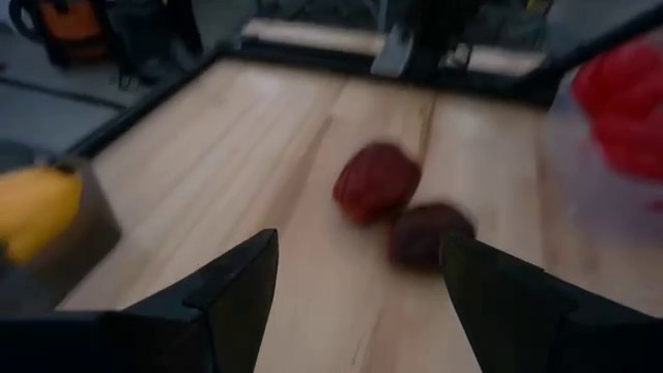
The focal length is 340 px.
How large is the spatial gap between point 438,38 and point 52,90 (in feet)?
9.217

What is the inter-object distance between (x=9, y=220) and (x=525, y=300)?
35.2 centimetres

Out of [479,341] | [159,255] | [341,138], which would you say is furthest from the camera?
[341,138]

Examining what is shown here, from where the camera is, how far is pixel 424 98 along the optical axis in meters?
0.533

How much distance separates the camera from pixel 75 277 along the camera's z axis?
0.293m

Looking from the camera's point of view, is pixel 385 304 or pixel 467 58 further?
pixel 467 58

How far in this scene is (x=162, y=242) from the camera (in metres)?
0.339

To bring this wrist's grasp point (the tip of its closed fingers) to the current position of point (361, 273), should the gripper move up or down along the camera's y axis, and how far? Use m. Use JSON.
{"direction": "down", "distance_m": 0.059}

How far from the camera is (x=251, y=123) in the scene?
487 millimetres

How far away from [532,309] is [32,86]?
3.213m

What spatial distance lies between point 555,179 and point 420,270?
0.225 meters

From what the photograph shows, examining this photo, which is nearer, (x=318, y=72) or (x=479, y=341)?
(x=479, y=341)

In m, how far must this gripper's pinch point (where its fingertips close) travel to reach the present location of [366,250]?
0.226

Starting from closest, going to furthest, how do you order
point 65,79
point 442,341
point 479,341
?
1. point 479,341
2. point 442,341
3. point 65,79

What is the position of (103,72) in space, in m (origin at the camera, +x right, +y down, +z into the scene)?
(-1.724, -0.878, 2.473)

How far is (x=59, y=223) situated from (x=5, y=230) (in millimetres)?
33

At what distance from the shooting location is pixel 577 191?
38.7cm

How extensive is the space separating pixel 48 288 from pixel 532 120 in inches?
23.62

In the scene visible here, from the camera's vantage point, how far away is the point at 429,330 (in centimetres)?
27.6

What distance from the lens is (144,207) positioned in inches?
14.66

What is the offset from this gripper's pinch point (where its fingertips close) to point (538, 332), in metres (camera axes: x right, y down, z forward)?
(0.029, 0.008, -0.046)

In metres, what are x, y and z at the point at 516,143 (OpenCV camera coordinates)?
(0.248, -0.063, 0.453)

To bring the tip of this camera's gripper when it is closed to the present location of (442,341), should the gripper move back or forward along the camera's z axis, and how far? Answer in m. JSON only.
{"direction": "forward", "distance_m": 0.160}

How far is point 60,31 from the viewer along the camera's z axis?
2.363 meters

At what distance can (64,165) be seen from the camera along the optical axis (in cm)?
30.7

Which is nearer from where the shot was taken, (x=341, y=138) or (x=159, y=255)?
(x=159, y=255)

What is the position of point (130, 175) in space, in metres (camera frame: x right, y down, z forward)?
(-0.252, -0.017, 0.410)
